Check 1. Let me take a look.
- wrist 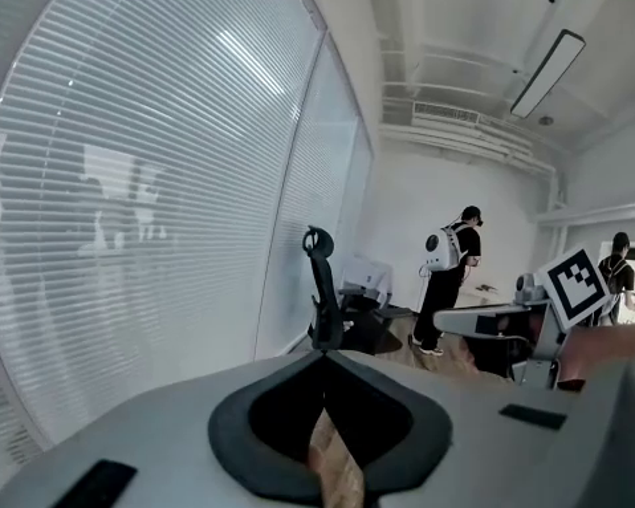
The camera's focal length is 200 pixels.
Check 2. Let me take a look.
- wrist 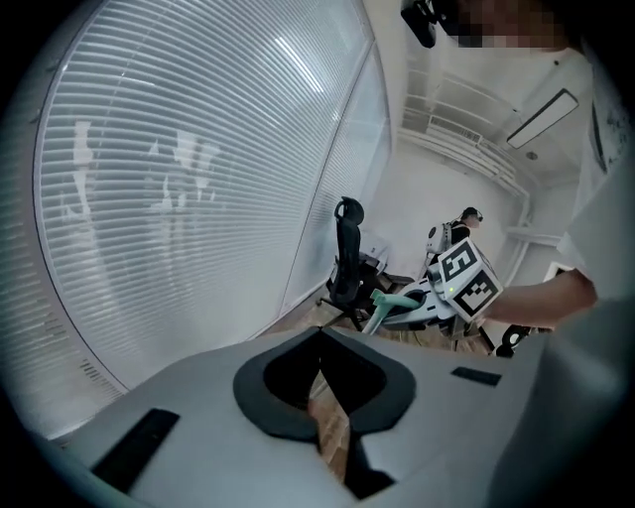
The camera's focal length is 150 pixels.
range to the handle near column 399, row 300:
0.7 ft
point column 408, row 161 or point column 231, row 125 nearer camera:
point column 231, row 125
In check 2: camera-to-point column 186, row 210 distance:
1.1 ft
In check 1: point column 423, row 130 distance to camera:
8.3 ft
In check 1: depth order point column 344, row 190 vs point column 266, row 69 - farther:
point column 344, row 190
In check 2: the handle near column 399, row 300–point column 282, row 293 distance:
3.2 ft
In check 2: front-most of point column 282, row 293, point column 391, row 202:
point column 282, row 293
